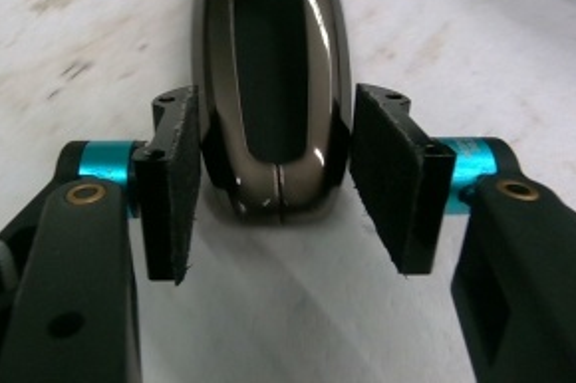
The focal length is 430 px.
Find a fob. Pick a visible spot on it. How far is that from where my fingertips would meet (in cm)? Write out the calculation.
Where the fingertips would meet: at (275, 169), depth ≈ 11.2 cm
Fob: at (273, 76), depth ≈ 10.3 cm
Ahead = object depth - fingertip depth = 10.3 - 11.2 = -0.9 cm
Right of the fingertips ≈ -0.1 cm
Down from the fingertips ≈ -2.3 cm
Straight-line distance = √(ahead² + right² + down²) = √((-0.9)² + (-0.1)² + (-2.3)²) = 2.5 cm
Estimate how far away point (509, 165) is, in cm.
8.0
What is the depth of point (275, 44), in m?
0.105
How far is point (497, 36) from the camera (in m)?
0.128
